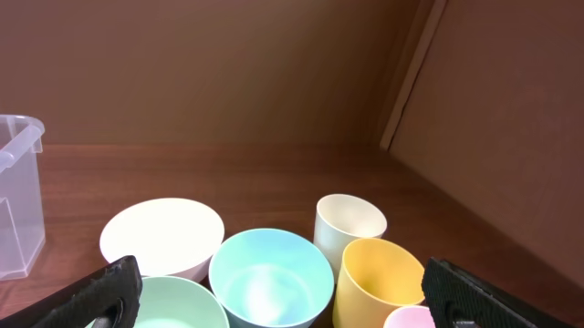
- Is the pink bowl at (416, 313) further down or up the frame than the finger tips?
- down
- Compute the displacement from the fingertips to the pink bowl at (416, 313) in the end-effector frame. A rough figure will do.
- right by 4 inches, down by 5 inches and forward by 3 inches
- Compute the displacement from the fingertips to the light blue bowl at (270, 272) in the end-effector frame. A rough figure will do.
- left by 1 inch, down by 7 inches and forward by 7 inches
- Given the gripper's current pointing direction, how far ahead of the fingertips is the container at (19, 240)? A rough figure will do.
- 6 inches
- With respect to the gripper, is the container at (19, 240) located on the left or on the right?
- left
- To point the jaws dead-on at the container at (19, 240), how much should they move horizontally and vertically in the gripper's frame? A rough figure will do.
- left by 10 inches and down by 4 inches
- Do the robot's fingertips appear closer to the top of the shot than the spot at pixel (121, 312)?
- yes
